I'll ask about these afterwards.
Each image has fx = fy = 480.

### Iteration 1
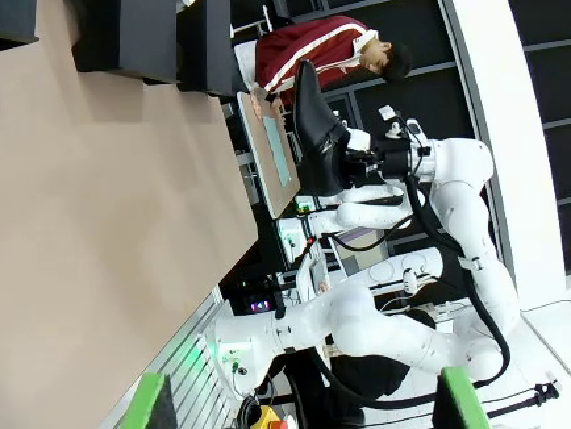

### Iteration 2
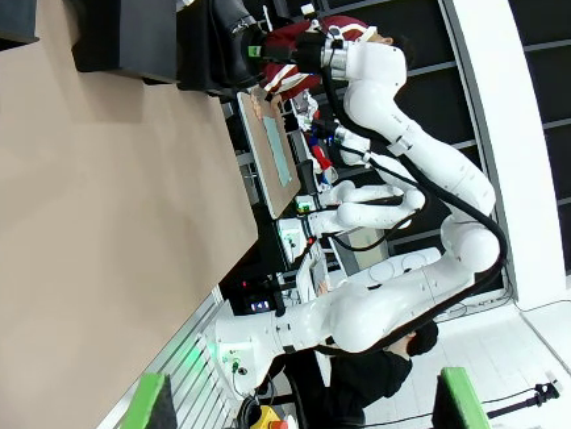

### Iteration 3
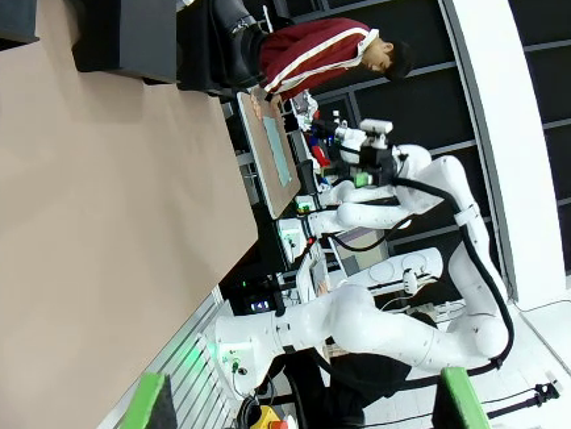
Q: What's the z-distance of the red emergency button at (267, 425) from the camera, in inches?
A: roughly 44.4 inches
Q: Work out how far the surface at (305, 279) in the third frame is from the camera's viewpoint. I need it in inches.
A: roughly 97.0 inches
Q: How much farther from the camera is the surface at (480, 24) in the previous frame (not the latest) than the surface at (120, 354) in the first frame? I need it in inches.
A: 134.0 inches
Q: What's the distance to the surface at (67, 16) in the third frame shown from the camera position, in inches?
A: roughly 22.0 inches
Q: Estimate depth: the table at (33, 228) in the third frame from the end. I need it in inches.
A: roughly 16.4 inches
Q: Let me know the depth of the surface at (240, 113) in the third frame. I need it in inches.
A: roughly 81.1 inches
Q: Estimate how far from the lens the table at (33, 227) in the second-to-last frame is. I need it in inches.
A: roughly 16.4 inches
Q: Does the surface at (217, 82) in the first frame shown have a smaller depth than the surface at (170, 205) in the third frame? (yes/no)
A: no
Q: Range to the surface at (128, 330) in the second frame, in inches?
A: roughly 21.1 inches
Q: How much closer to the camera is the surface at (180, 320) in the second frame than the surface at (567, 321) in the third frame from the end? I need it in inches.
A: 110.3 inches
